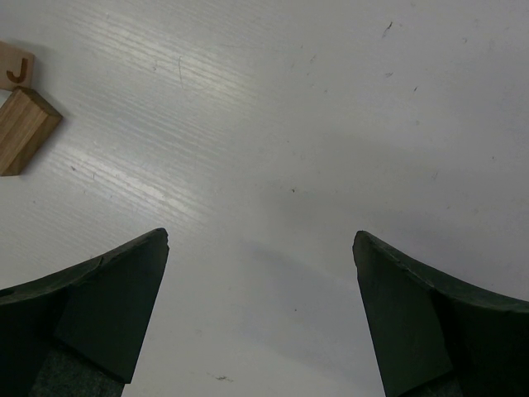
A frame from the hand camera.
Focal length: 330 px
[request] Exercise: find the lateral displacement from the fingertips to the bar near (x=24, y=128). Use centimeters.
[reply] To be in line with the bar near (x=24, y=128), the fingertips should slide 16.7 centimeters to the left.
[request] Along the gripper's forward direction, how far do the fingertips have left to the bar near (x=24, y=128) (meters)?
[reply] Looking down the gripper's axis, the fingertips are behind the bar near (x=24, y=128) by 0.097 meters.
